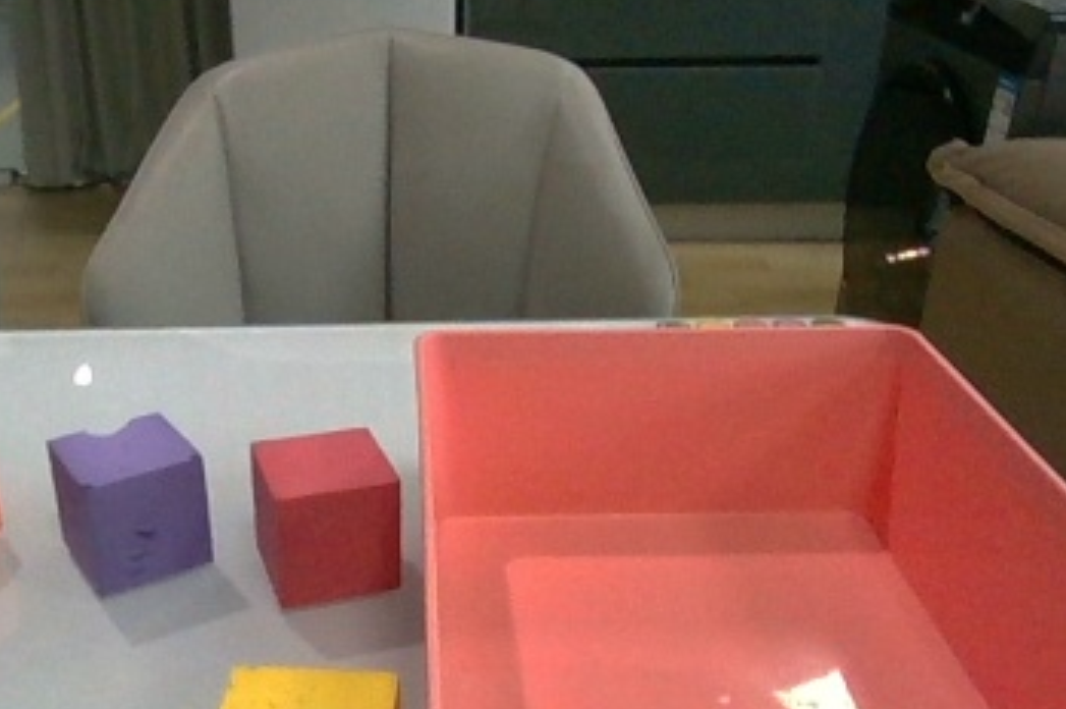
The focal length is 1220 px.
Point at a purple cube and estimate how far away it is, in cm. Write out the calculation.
Position in the image: (129, 487)
Edge pixels: (116, 432), (153, 578)
Span in pixels = √((153 − 116)² + (578 − 432)²) = 151 px
Real span ≈ 7.3 cm
Depth = focal length × real span ÷ span in pixels = 1220 × 7.3 ÷ 151 = 59.0 cm
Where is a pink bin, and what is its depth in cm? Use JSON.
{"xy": [768, 609], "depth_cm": 56.8}
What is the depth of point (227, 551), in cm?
62.7
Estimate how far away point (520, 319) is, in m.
1.069
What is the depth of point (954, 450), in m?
0.542
